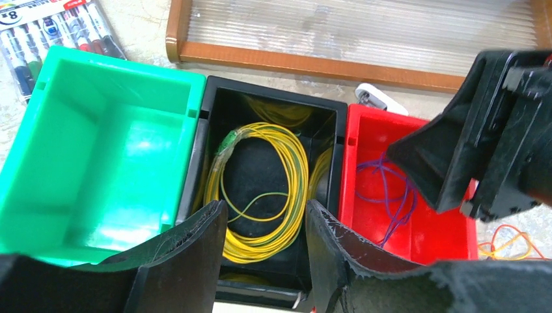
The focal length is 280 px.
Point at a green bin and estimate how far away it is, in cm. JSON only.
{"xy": [92, 175], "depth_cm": 26.7}
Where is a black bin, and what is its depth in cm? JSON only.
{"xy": [269, 283], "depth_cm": 23.6}
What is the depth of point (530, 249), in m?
0.319
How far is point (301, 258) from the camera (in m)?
0.276
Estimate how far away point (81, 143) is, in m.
0.246
